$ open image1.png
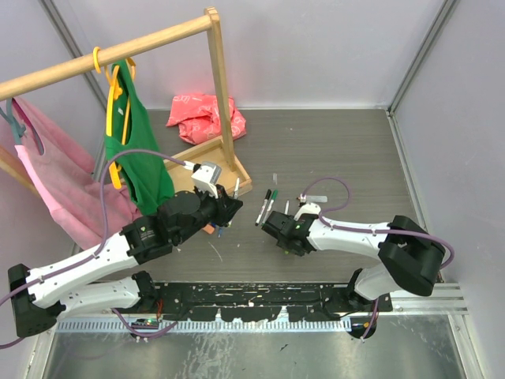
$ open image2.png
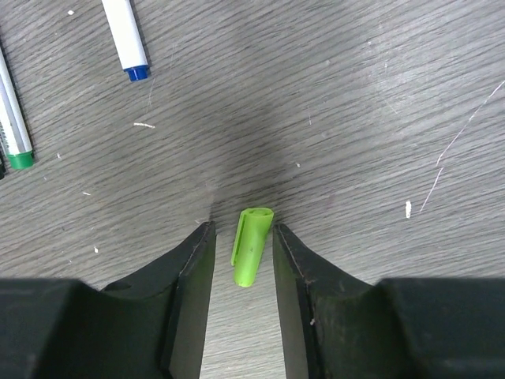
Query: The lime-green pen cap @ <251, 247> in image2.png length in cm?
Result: It's about 4.0 cm long.
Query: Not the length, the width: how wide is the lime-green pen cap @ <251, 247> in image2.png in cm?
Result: I'd say 1.5 cm.
